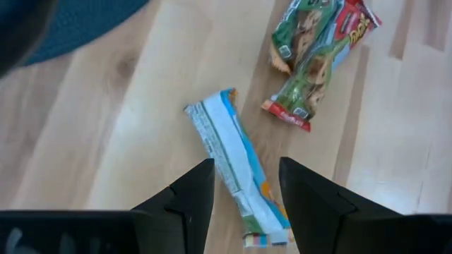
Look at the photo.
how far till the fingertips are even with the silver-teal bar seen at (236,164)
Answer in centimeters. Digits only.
4.4
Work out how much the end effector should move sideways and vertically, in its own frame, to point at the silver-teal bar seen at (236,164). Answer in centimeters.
0.4 left, then 2.1 down
